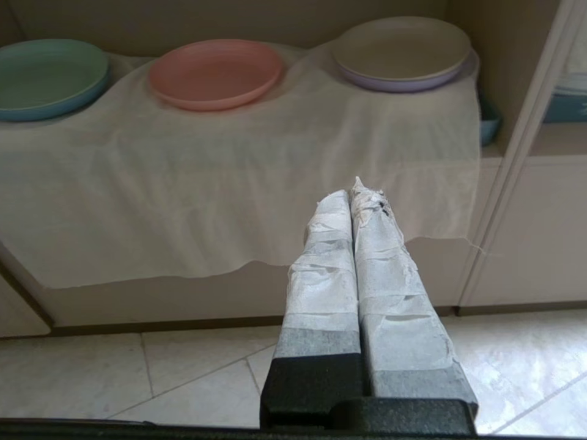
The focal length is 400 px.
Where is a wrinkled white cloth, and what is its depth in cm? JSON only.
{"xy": [132, 190], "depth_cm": 54.2}
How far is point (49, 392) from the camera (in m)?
0.738
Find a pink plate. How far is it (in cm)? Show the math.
Pixel: (214, 74)
Opposite edges: (148, 79), (282, 70)
Size in the image = √((282 − 148)² + (79 − 70)²) = 134 px
Actual size ≈ 19.5 cm
Distance from the camera = focal length × actual size ÷ size in the image = 400 × 19.5 ÷ 134 = 58.2 cm
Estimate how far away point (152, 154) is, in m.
0.521
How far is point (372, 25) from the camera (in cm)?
63.1
